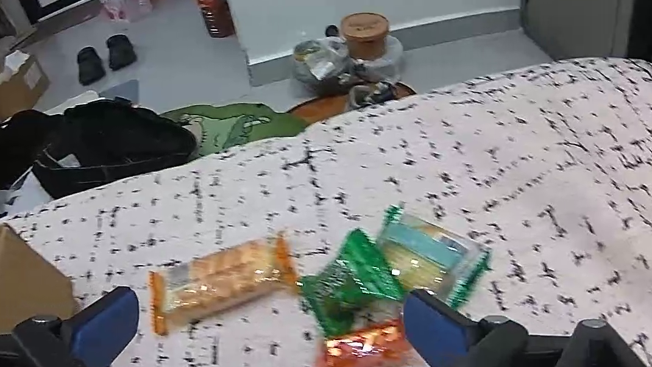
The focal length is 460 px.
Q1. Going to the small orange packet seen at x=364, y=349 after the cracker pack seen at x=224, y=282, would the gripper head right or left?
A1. right

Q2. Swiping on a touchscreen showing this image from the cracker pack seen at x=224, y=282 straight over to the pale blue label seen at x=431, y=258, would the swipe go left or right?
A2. right

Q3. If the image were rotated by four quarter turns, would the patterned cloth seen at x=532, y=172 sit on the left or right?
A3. right

